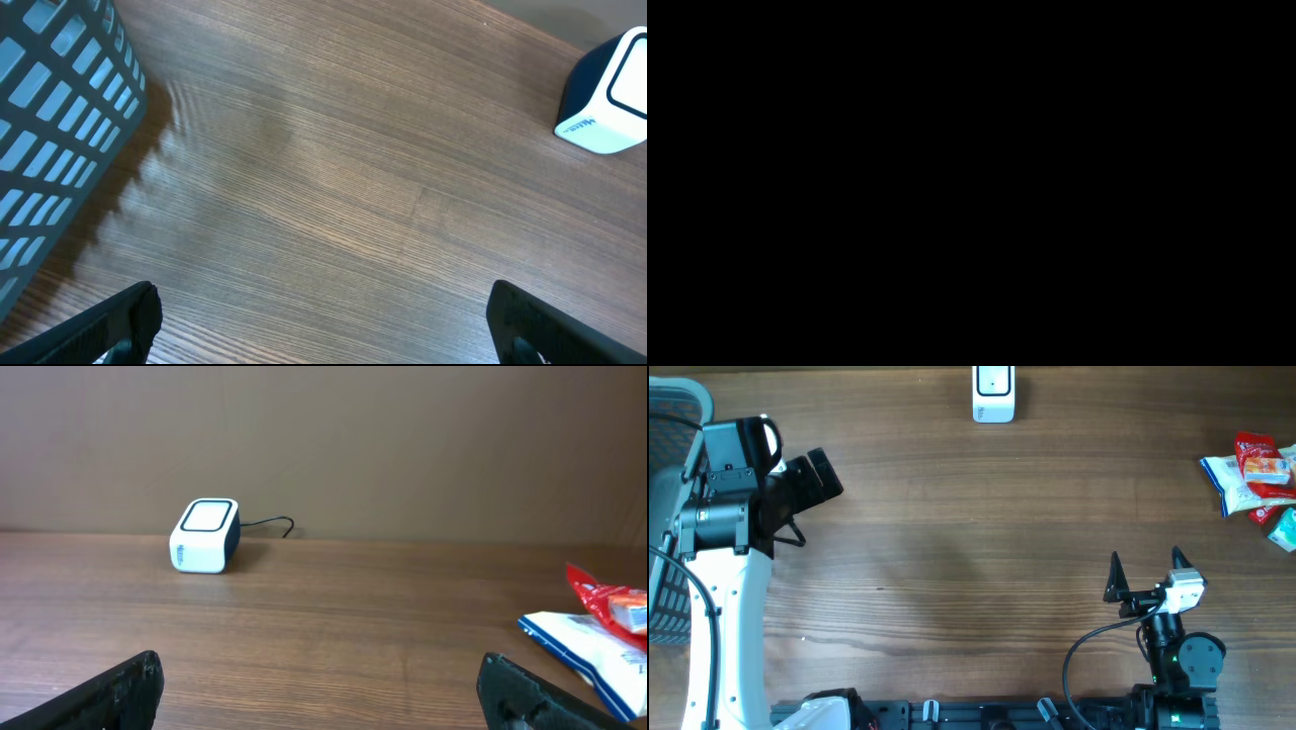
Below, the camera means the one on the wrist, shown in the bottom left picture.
Query: Find the depth of the white-and-blue packet at (580, 644). I need it in centimeters. Reply in plain English.
Result: The depth of the white-and-blue packet at (580, 644) is 32.3cm.
Query: How far must the fingertips go to be at the red packet at (602, 601), in centimeters? Reply in plain English.
Result: Distance from the fingertips to the red packet at (602, 601): 37.2cm.
Query: From the wrist camera, does the white-and-blue packet at (580, 644) show up left or right of the gripper? Reply in plain English.
Result: To line up with the white-and-blue packet at (580, 644), the gripper must shift right.
